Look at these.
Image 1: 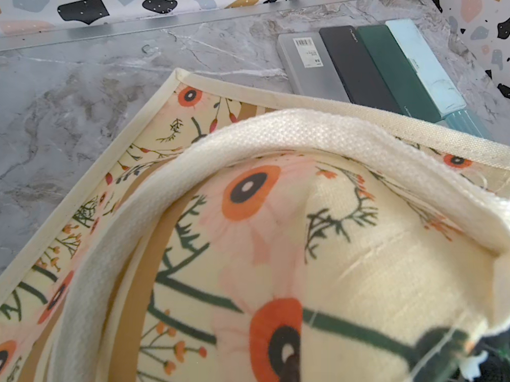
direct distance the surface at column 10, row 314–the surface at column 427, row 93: 0.57 meters.
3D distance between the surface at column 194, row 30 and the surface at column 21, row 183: 0.29 meters.
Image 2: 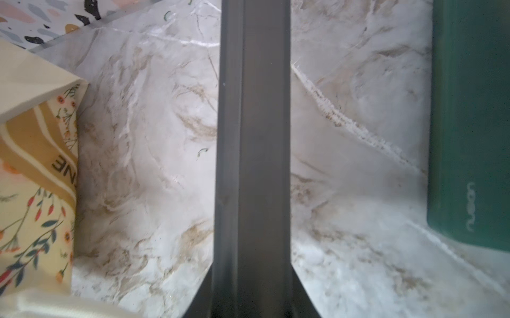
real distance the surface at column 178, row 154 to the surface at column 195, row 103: 0.06 meters.
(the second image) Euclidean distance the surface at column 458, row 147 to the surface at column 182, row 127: 0.25 meters.
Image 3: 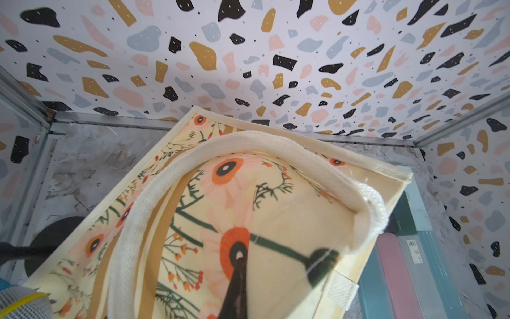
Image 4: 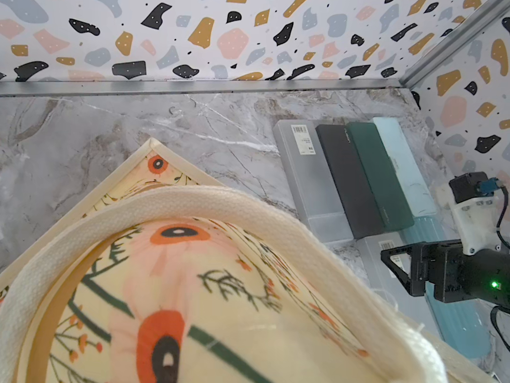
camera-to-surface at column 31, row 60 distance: 0.40 meters.
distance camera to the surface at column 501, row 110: 0.76 meters.
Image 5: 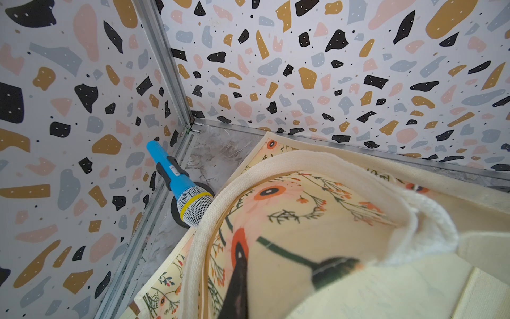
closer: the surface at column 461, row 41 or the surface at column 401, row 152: The surface at column 461, row 41.
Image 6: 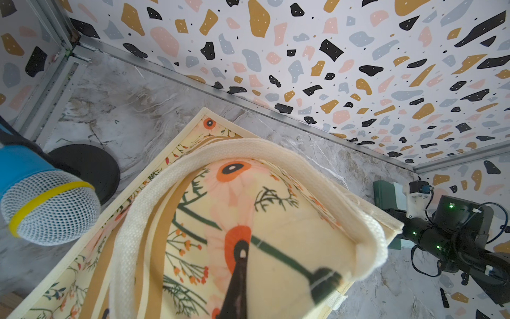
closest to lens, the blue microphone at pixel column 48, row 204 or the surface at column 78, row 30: The blue microphone at pixel column 48, row 204.
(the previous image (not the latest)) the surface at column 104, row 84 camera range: 0.33 meters.
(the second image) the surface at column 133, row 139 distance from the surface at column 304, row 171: 0.25 meters.
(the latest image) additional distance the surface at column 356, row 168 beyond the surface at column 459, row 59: 0.24 meters.
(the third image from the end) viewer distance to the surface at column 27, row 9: 0.35 meters.
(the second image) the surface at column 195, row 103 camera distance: 0.23 meters.
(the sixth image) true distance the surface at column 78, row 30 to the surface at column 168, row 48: 0.19 meters.
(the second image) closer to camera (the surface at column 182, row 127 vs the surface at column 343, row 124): The surface at column 343, row 124.
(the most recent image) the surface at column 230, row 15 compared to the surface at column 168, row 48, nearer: The surface at column 230, row 15.
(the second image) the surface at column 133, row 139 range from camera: 0.27 meters.
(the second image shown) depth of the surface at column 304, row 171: 0.17 meters.
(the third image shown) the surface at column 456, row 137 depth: 0.62 meters.
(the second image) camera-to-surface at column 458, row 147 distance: 0.11 meters.
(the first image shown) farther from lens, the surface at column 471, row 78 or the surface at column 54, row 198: The surface at column 471, row 78.
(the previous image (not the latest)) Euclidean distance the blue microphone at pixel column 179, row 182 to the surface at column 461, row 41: 0.57 meters.
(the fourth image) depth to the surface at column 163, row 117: 0.49 meters.
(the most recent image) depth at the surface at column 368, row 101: 0.47 meters.
